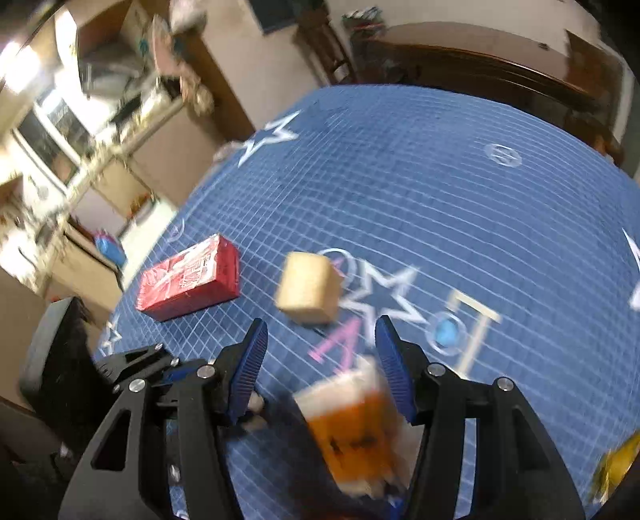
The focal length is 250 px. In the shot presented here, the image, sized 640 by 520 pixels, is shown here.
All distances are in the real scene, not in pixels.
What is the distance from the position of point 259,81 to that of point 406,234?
4.516 ft

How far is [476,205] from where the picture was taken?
0.194 m

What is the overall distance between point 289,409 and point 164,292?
0.169 metres

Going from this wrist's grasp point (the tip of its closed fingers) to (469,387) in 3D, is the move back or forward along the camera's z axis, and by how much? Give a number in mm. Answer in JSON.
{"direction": "back", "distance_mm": 63}

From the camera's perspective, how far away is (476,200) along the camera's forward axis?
196 mm

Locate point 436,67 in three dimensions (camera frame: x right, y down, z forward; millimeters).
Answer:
(362, -631, 531)

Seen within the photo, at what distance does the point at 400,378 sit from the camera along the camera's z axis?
0.078 m

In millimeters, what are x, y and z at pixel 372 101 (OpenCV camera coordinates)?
(80, -264, 329)

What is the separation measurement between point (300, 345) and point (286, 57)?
1.620m

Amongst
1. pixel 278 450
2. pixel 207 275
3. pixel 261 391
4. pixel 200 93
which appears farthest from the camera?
pixel 200 93

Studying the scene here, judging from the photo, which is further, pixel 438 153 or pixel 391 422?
pixel 438 153

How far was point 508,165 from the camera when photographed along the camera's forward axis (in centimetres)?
20.2

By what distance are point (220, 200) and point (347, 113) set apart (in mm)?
233

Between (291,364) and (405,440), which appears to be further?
(291,364)

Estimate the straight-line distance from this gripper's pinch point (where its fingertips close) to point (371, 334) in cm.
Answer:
5.5

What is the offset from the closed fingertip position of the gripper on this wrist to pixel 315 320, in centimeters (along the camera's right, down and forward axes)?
(-0.7, 0.4, 4.6)

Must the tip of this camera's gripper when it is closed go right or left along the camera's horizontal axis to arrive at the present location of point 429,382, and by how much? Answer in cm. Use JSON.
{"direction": "right", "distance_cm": 3.4}

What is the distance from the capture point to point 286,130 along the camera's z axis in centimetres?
35.9

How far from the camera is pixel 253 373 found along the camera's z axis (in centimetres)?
9.2

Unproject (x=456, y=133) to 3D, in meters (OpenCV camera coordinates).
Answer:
(0.168, -0.166, 0.244)

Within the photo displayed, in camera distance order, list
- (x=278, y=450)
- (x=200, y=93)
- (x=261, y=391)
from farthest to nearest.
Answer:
1. (x=200, y=93)
2. (x=261, y=391)
3. (x=278, y=450)

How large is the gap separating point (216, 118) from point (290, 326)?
57.24 inches

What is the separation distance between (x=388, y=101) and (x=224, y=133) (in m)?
1.318

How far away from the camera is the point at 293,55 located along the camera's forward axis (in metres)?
1.108

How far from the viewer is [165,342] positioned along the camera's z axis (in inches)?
8.96

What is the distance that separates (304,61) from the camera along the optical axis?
119.1 centimetres

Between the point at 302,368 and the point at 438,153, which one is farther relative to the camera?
the point at 438,153
